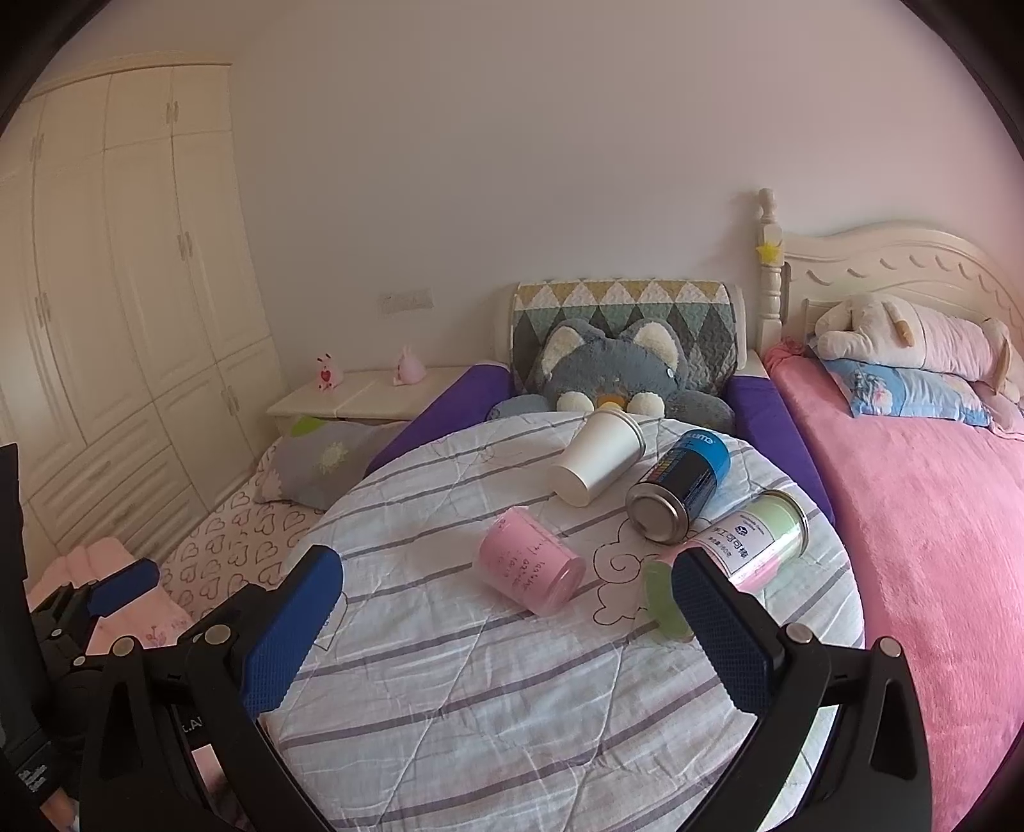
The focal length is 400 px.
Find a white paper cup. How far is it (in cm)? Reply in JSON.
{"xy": [609, 443], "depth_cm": 38.8}
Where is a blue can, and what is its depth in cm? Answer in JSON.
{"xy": [673, 492], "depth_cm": 30.1}
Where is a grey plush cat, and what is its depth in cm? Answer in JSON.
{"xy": [638, 371], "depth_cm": 93.9}
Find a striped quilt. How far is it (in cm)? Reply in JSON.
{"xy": [435, 706], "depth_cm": 22.4}
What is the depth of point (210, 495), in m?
1.55
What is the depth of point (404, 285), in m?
1.44
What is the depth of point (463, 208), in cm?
120.3
